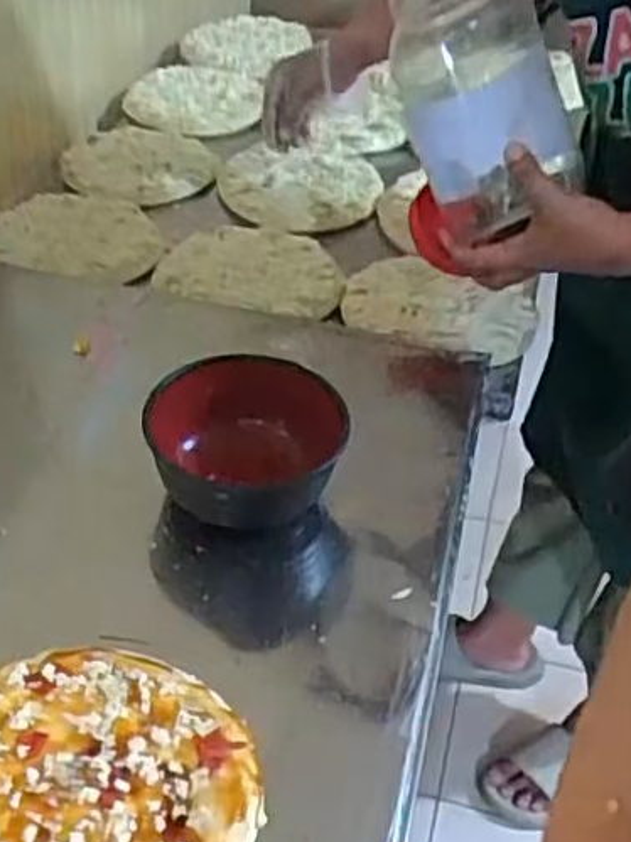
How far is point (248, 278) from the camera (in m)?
1.072
